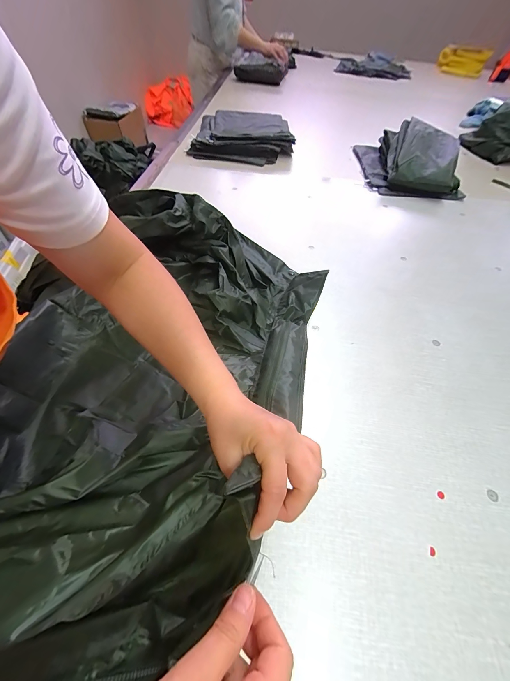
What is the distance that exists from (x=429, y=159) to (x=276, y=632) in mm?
1137

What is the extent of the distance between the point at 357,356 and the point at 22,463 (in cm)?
49.9

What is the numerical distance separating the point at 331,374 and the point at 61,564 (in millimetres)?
386

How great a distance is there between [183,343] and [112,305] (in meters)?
0.096

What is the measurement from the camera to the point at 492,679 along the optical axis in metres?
0.251

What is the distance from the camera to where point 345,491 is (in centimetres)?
33.7

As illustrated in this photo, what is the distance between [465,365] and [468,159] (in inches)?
44.34

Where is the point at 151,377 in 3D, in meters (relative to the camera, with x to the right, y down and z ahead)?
(-0.159, 0.056, 0.406)

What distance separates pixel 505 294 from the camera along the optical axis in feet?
1.951

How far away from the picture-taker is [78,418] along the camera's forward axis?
0.353 meters

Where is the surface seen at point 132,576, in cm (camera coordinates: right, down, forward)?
(-10.5, 20.2, 22.6)

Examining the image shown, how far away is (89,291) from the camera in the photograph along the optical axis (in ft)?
0.941

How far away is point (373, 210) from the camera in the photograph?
78.6 centimetres

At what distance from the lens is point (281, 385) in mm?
337

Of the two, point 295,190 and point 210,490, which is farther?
point 295,190

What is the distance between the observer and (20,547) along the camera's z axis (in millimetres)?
232

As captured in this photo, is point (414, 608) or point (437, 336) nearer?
point (414, 608)

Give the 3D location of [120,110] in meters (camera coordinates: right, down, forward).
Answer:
(-1.073, -1.830, 2.107)

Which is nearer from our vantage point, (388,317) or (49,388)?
(49,388)

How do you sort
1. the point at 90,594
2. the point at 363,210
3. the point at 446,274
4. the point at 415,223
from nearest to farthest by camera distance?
the point at 90,594
the point at 446,274
the point at 415,223
the point at 363,210

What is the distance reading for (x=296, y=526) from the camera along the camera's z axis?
31.0cm

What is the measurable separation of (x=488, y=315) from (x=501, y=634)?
0.508 metres

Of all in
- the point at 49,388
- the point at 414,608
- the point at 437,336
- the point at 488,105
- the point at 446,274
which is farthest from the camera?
the point at 488,105
